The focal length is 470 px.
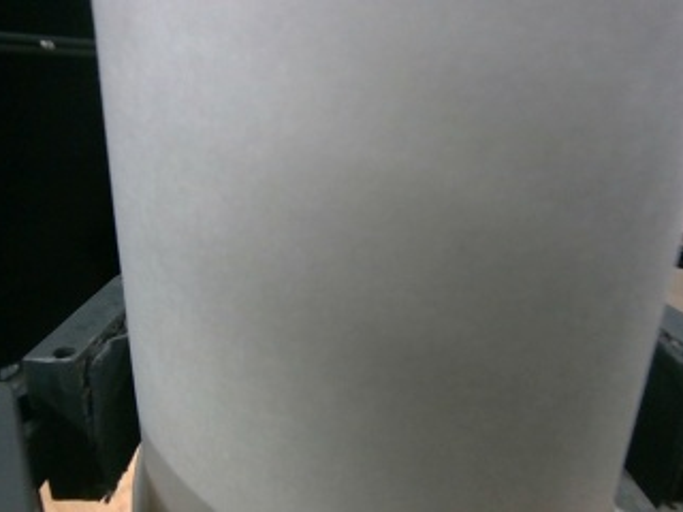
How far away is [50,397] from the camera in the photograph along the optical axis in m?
0.062

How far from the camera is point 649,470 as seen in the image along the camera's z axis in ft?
0.241

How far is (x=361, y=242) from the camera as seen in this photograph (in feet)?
0.143

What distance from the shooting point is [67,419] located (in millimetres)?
63

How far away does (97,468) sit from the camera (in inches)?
2.60

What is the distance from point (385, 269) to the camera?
0.145 ft

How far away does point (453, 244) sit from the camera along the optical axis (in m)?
0.044

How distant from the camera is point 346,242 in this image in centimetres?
4.4

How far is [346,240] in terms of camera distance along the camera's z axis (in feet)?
0.144
